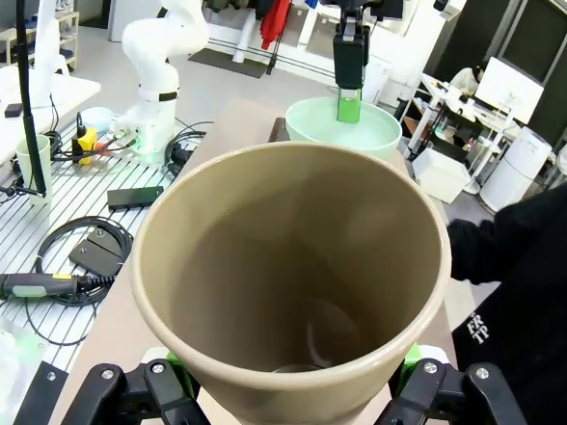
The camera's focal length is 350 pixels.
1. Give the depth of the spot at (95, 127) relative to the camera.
approximately 94.9 cm
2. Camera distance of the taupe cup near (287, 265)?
approximately 14.6 cm
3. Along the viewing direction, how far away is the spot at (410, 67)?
approximately 401.5 cm
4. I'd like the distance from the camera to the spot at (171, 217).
approximately 10.4 cm
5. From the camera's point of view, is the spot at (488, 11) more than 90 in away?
yes
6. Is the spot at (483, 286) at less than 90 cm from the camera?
no
